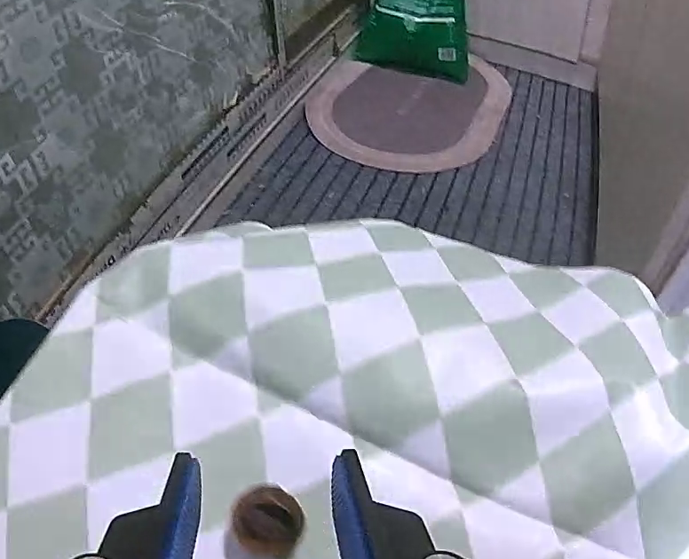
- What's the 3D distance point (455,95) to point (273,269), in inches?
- I get 41.8 in.
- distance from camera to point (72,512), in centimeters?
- The depth is 14.7 cm.
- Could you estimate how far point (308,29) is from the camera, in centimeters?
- I'd say 111.1 cm.
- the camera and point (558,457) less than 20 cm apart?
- yes
